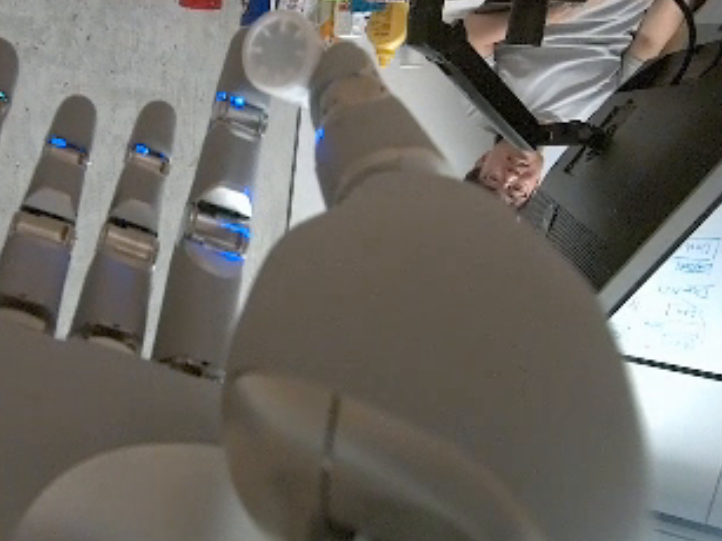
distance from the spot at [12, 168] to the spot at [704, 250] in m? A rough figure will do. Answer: 2.1
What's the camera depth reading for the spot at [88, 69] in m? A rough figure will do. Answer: 0.6
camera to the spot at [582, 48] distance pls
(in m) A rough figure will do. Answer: 1.6
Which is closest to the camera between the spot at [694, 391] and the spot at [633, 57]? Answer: spot at [633, 57]
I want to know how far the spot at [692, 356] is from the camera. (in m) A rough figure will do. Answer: 2.1
